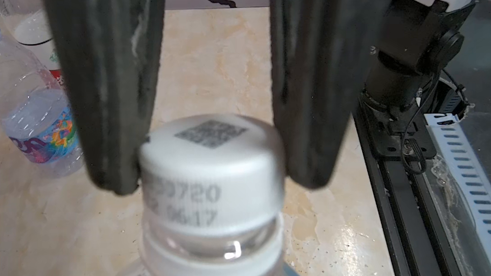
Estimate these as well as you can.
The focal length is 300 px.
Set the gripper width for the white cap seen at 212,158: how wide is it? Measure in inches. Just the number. 1.1
